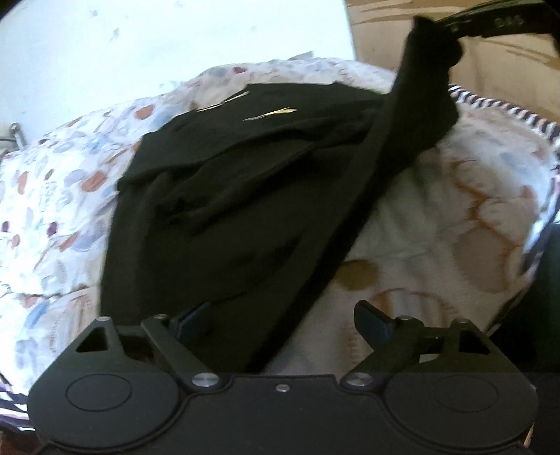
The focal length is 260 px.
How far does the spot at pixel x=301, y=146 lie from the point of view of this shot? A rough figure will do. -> 10 in or so.
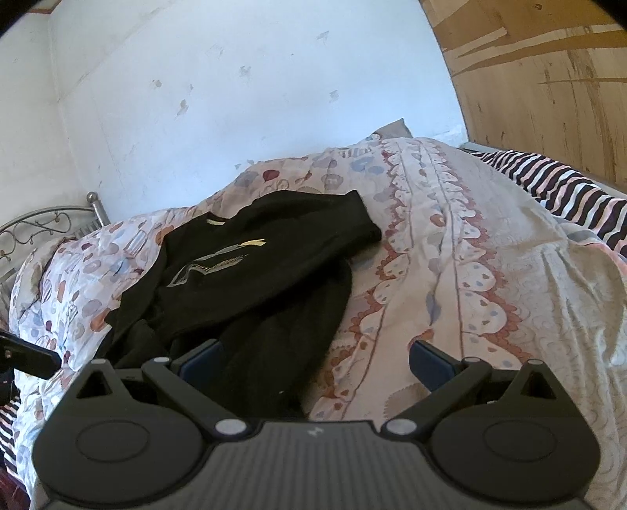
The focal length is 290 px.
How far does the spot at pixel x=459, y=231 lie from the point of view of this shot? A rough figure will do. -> 12 in or so.
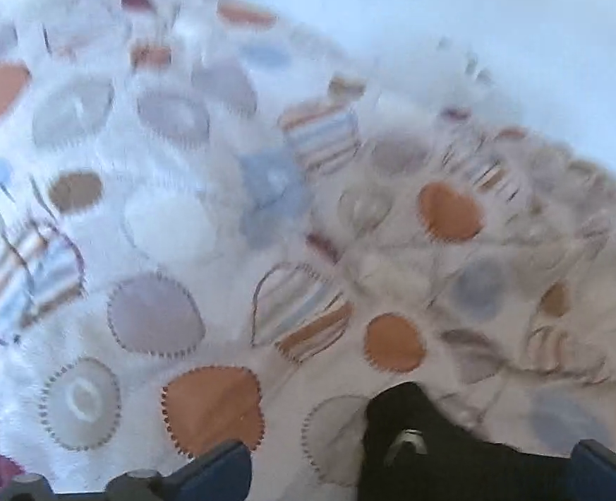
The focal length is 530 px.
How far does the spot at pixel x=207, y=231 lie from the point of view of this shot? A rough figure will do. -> 14 in or so.
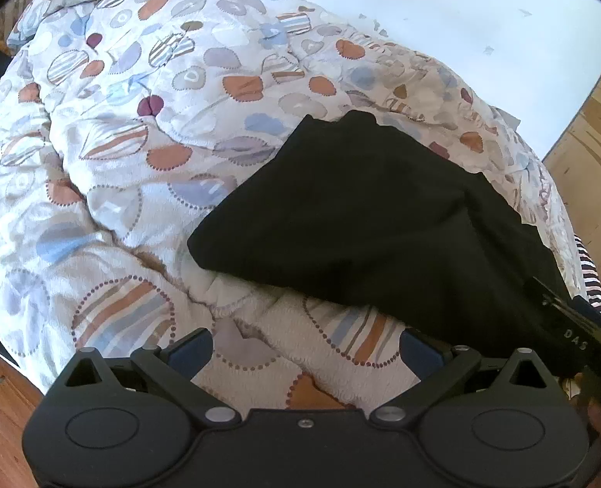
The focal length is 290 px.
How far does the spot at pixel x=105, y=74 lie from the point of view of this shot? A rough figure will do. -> 13 in or so.
